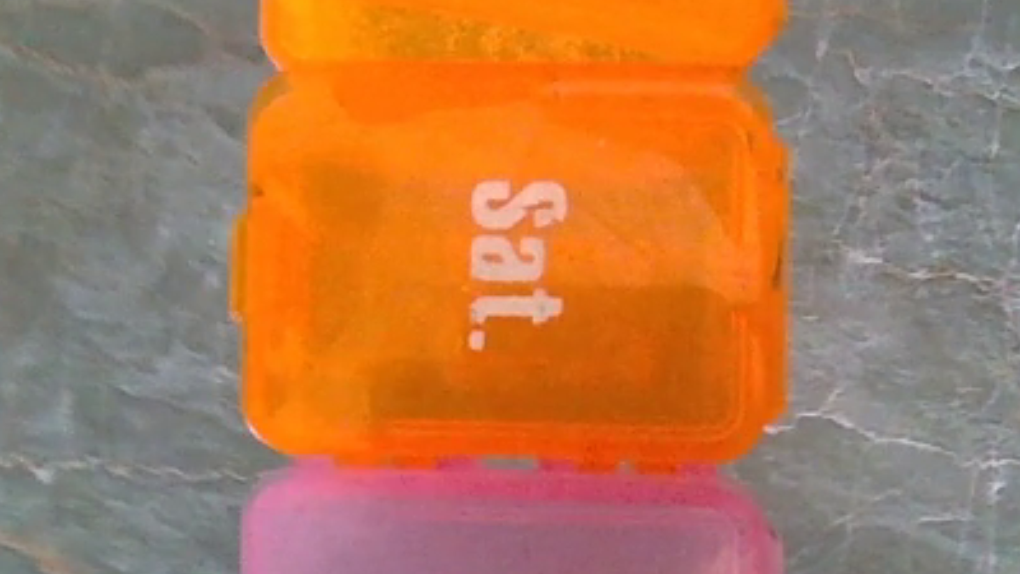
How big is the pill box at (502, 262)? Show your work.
True size ≈ 4.1 cm
Endpoints: (233, 260), (786, 266)
Apparent size = √((786 - 233)² + (266 - 260)²) = 553 px
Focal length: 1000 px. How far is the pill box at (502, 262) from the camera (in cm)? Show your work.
Distance from the camera = focal length × true size / apparent size = 1000 × 4.1 / 553 = 7.4 cm
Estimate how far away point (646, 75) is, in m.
0.07
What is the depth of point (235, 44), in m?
0.19
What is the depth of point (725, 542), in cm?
7.1
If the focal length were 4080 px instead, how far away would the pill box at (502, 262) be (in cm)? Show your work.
Distance from the camera = focal length × true size / apparent size = 4080 × 4.1 / 553 = 30.2 cm
